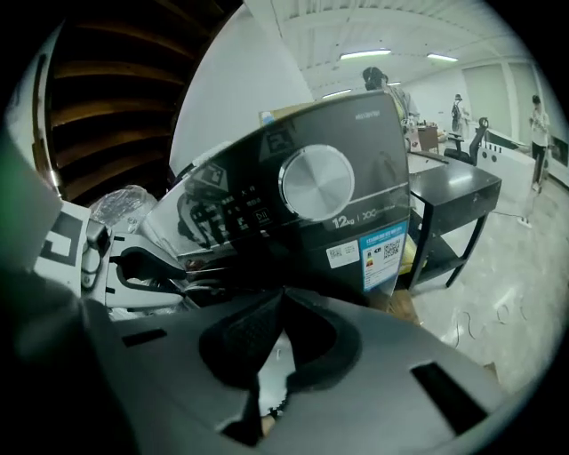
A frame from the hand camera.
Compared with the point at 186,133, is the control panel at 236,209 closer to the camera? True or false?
True
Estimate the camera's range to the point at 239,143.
10.5 cm
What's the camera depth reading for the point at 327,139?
9.7 cm
